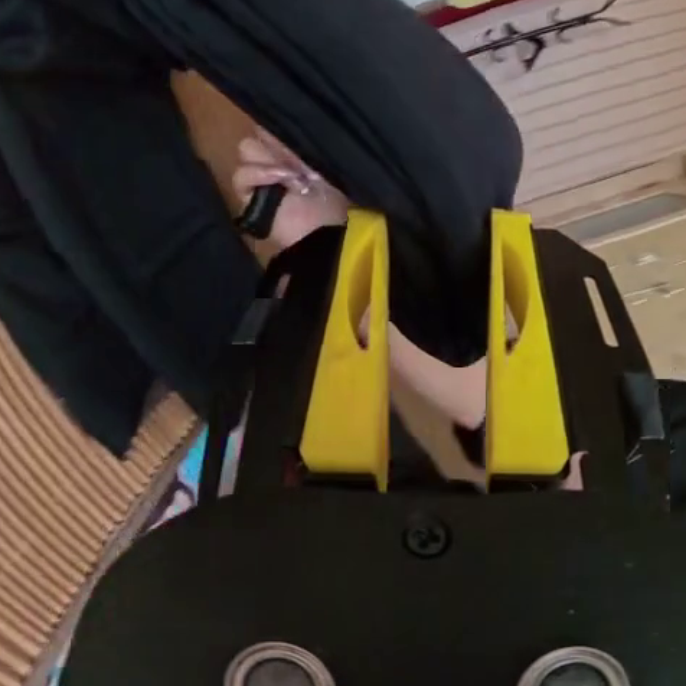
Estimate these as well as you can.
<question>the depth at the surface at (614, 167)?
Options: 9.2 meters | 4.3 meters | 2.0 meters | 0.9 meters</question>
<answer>2.0 meters</answer>
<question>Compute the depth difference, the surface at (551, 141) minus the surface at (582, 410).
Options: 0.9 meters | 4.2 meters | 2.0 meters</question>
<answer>2.0 meters</answer>
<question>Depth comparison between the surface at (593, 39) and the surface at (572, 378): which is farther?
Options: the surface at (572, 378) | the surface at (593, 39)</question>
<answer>the surface at (593, 39)</answer>
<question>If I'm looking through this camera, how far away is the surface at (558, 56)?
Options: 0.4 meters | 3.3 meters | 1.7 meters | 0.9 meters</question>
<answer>1.7 meters</answer>
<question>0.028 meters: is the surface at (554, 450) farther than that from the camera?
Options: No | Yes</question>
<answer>Yes</answer>
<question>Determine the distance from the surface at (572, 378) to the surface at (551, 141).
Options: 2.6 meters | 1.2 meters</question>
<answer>2.6 meters</answer>
